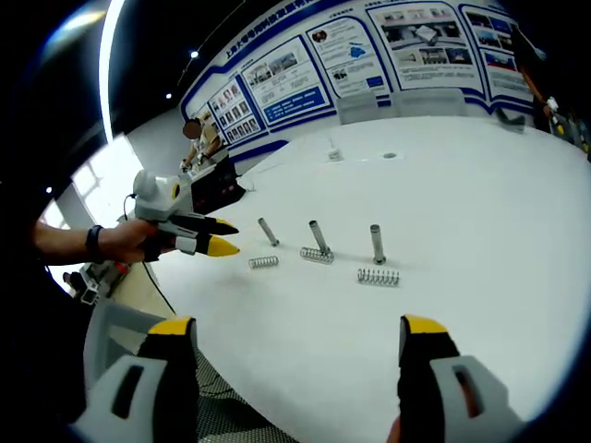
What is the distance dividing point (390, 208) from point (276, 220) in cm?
23.7

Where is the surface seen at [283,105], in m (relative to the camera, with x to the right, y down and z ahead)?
(-0.217, -1.702, 2.296)

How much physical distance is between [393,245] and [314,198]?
0.752 feet

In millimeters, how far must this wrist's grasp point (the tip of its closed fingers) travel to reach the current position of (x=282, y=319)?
114

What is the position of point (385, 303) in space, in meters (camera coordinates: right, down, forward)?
(0.096, 0.083, 0.189)

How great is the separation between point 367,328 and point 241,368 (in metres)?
0.155

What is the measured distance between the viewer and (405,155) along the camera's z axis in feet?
1.445

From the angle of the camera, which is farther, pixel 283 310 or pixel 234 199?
pixel 234 199

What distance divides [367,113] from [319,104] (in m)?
0.717

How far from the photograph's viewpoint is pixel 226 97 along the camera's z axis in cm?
260.9

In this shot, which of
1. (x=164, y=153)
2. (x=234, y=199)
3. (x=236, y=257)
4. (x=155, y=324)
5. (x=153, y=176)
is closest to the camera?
(x=153, y=176)

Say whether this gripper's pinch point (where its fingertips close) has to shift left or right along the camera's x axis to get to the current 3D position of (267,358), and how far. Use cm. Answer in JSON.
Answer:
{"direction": "left", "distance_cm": 4.0}

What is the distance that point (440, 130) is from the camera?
50.7 cm

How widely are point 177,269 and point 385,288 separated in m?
0.483

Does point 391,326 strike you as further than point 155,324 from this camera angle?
No

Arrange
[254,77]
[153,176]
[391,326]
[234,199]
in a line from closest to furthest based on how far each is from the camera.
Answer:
[391,326]
[153,176]
[234,199]
[254,77]

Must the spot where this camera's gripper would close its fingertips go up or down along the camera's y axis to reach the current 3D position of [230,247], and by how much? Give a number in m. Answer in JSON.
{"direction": "up", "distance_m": 0.033}

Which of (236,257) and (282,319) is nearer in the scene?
(282,319)

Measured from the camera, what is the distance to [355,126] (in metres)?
0.895

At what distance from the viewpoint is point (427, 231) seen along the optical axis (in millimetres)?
237

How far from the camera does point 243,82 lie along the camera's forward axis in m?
2.251

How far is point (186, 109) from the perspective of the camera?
130.94 inches

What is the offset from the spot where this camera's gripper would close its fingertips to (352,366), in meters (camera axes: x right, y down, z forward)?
(0.048, 0.072, 0.023)

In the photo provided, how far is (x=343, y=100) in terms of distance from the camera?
1.699 meters

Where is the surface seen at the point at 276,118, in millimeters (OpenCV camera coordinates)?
(-325, -1614, 2511)

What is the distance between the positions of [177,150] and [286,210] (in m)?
4.685

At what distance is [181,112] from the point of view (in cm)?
348.2
